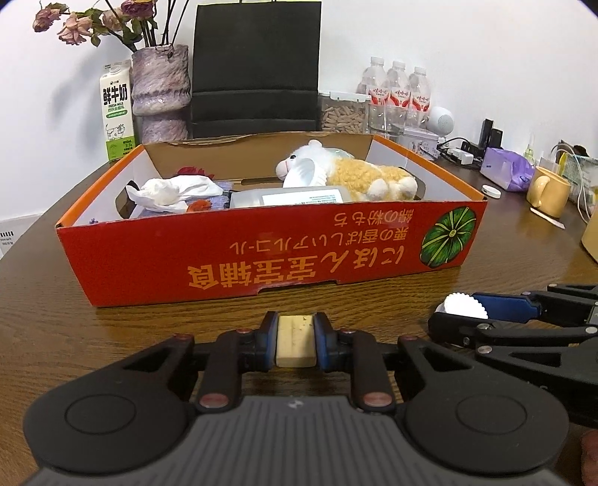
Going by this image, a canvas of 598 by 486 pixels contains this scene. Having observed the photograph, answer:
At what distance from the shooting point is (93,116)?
0.534 meters

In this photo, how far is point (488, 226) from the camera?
317 mm

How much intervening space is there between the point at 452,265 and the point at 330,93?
0.438 meters

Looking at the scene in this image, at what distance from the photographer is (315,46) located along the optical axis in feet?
1.453

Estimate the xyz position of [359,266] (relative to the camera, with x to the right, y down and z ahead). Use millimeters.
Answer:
(46, 12, 201)

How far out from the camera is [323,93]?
0.507 meters

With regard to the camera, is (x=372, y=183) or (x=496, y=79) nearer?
(x=372, y=183)

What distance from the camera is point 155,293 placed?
0.571ft

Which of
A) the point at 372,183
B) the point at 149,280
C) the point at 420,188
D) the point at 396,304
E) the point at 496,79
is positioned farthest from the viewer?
the point at 496,79

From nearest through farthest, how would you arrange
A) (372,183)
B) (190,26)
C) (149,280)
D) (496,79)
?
1. (149,280)
2. (372,183)
3. (190,26)
4. (496,79)

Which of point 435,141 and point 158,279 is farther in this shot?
point 435,141

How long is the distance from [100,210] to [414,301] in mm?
259

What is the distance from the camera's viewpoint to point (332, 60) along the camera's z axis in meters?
0.558

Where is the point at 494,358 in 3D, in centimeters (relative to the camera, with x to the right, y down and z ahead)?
(8.3, 4.5, 8.9)

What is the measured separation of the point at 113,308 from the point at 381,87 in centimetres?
66.1

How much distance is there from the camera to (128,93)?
458 millimetres

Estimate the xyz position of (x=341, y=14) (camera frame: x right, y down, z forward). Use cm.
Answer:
(10.8, -56.8, 48.7)

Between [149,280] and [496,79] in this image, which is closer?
[149,280]

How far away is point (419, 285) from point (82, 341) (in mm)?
265

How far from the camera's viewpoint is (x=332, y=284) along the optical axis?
0.693ft

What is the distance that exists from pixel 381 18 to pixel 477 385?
0.771 metres

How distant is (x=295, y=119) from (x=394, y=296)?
0.451m

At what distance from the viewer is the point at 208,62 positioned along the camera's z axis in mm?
443
